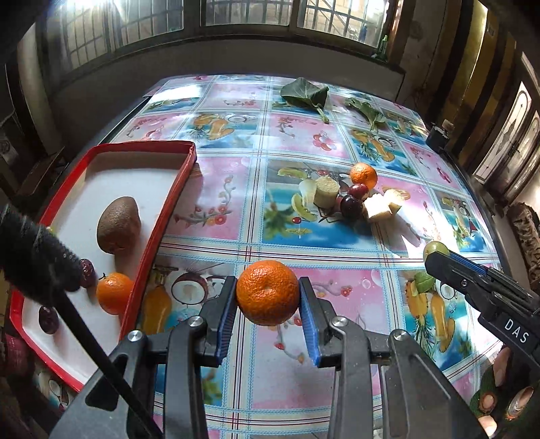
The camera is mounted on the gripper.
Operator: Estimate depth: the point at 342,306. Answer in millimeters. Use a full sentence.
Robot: Measured from the camera, the point at 342,306 is 167 mm away.
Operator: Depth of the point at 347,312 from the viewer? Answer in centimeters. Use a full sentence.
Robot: From the lens, the point at 347,312 is about 16.3 cm away.
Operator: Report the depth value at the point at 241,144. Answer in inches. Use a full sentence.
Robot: The range from the camera to the point at 241,144 is 11.2 in.
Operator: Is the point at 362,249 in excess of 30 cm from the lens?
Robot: No
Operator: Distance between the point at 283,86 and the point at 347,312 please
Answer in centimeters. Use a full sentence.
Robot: Measured point to point, the point at 283,86 and the point at 347,312 are 49.2 cm apart.
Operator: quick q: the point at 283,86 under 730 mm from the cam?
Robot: Yes
